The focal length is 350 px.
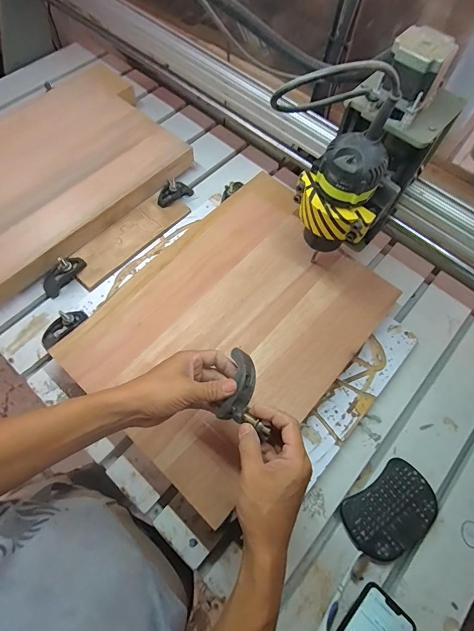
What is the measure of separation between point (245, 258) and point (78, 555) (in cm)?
48.0

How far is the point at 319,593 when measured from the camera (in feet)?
1.597

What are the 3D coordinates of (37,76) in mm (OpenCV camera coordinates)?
(-513, -617, 911)

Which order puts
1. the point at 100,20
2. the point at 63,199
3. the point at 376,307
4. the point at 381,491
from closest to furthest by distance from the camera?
the point at 381,491 < the point at 376,307 < the point at 63,199 < the point at 100,20

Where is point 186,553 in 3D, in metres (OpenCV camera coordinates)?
(-0.072, 0.336, 0.500)

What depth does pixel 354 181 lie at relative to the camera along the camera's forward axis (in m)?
0.413

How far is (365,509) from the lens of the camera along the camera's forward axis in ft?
1.707

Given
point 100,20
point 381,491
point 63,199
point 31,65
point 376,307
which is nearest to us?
point 381,491

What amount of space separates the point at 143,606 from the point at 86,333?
0.373 metres

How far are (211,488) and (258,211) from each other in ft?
1.588

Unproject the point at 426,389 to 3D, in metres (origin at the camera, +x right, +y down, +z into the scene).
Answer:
(0.330, 0.129, 0.616)

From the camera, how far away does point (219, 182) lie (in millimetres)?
792

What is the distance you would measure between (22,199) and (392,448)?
2.615 ft

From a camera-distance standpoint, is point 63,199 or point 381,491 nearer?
point 381,491

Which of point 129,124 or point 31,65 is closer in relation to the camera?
point 129,124

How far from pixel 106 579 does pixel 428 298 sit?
680 mm

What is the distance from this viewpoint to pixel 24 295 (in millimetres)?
653

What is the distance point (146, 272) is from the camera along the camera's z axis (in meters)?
0.620

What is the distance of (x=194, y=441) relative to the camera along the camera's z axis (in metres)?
0.508

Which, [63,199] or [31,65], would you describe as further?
[31,65]

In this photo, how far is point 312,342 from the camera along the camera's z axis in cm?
57.5

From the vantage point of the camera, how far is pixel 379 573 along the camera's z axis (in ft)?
1.627

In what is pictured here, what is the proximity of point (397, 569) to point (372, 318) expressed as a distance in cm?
37.0
